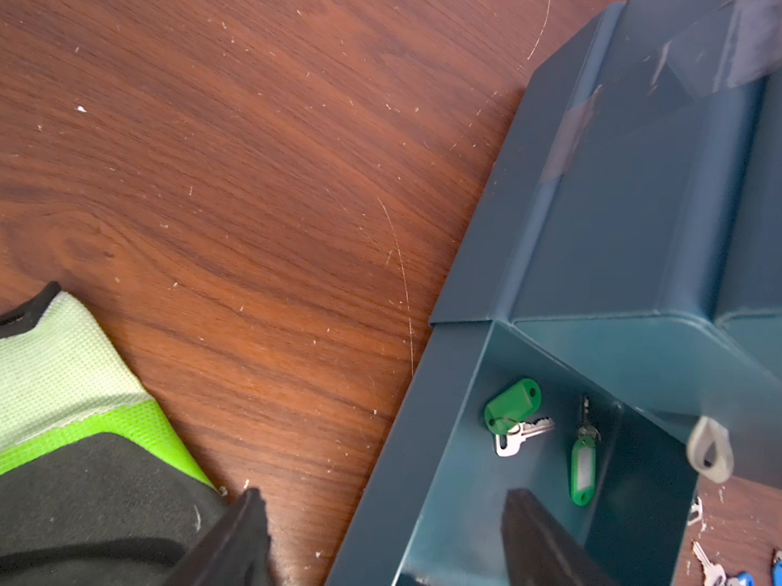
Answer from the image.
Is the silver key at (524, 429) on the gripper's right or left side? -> right
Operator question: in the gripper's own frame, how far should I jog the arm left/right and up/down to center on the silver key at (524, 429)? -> 3.8 in to the right, 4.1 in down
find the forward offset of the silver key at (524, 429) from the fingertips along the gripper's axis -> 4.7 in
